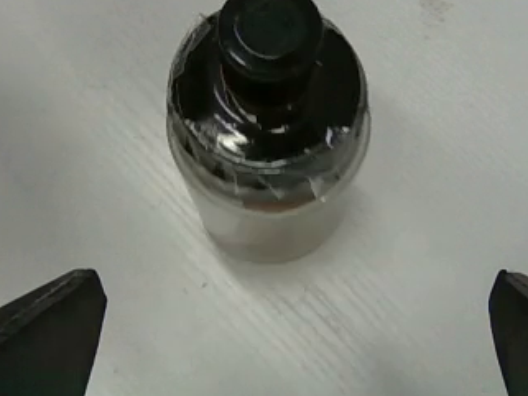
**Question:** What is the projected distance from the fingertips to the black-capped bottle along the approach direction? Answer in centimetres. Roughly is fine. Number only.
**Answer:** 4

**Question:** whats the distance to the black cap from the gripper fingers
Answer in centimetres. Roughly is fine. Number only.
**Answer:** 6

